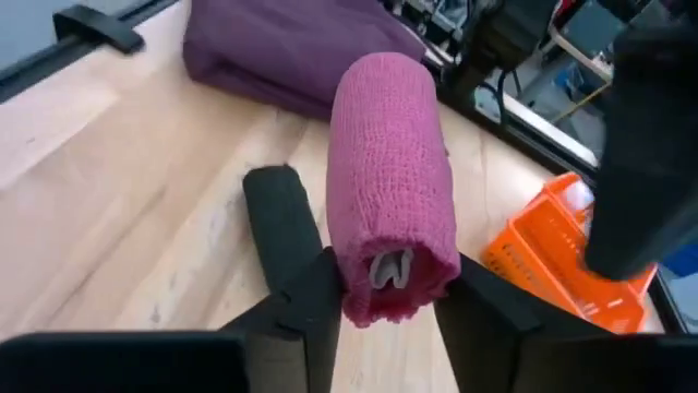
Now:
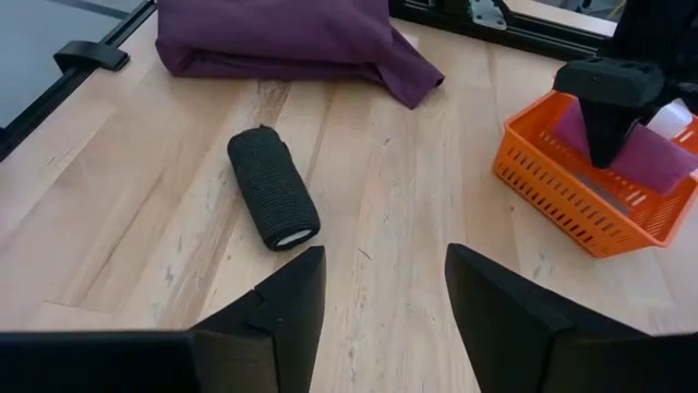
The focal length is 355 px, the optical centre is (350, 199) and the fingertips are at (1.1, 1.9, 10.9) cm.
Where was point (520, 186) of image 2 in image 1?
[506, 278]
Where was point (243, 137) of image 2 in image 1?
[265, 172]
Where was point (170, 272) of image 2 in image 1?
[158, 311]
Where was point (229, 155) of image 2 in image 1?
[244, 187]
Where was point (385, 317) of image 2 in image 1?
out of view
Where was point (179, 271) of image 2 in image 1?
[168, 312]
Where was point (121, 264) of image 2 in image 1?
[100, 291]
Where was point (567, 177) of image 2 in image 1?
[550, 280]
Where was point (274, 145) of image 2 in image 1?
[296, 190]
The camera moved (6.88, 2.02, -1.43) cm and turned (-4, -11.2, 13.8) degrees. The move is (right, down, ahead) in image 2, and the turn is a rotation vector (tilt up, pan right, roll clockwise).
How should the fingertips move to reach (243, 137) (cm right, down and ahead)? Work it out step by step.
Match in image 1: (265, 172)
Lens distortion: small
With the camera's turn undone = (265, 172) rotated by (4, 11.2, -13.8) degrees = (328, 161)
Parallax in x = 328 - 243 = 85 px
Pixels from centre = 328 - 350 = -22 px
Depth = (focal length * move right - pixels from centre * move ahead) / parallax = (355 * 6.88 - (-22) * (-1.43)) / 85 = (2442.4 - 31.46) / 85 = 2410.94 / 85 = 28.4 cm
Right of the camera = (x - centre x) * depth / focal length = (243 - 350) * 28.4 / 355 = -8.6 cm
Down from the camera = (y - centre y) * depth / focal length = (137 - 199) * 28.4 / 355 = -5.0 cm
Offset = (right, down, depth) - fingertips = (-8.6, -5.0, 28.4) - (1.1, 1.9, 10.9) = (-9.7, -6.9, 17.5) cm
Between the fingers? no
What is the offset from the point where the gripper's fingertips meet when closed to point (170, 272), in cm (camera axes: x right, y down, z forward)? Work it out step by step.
Match in image 1: (158, 311)
Lens distortion: small
With the camera's turn undone = (158, 311) rotated by (4, 11.2, -13.8) degrees = (268, 308)
Parallax in x = 268 - 170 = 98 px
Pixels from centre = 268 - 350 = -82 px
Depth = (focal length * move right - pixels from centre * move ahead) / parallax = (355 * 6.88 - (-82) * (-1.43)) / 98 = (2442.4 - 117.26) / 98 = 2325.14 / 98 = 23.7 cm
Right of the camera = (x - centre x) * depth / focal length = (170 - 350) * 23.7 / 355 = -12.0 cm
Down from the camera = (y - centre y) * depth / focal length = (272 - 199) * 23.7 / 355 = 4.9 cm
Offset = (right, down, depth) - fingertips = (-12.0, 4.9, 23.7) - (1.1, 1.9, 10.9) = (-13.1, 3.0, 12.8) cm
Between the fingers? no
